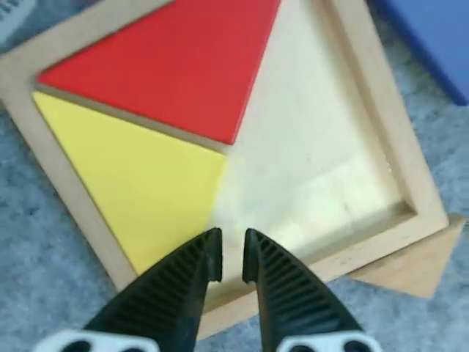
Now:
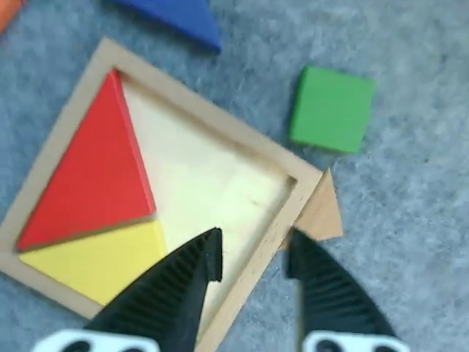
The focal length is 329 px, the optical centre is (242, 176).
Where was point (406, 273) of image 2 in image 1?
out of view
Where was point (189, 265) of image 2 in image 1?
on the gripper
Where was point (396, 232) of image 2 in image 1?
out of view
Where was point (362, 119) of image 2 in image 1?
out of view
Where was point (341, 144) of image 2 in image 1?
out of view
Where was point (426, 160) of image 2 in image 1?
out of view
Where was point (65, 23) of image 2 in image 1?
out of view
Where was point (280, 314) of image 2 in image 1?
out of view
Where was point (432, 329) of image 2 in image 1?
out of view
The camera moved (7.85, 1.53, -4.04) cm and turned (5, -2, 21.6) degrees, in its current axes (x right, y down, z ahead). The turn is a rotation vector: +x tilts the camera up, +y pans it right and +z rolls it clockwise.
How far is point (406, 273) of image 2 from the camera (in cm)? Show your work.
Same point in image 1: out of view, so can't triangulate
Depth ≈ 17.4 cm
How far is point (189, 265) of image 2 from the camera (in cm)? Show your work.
Same point in image 1: it moves with the camera, so can't triangulate
Depth ≈ 10.2 cm
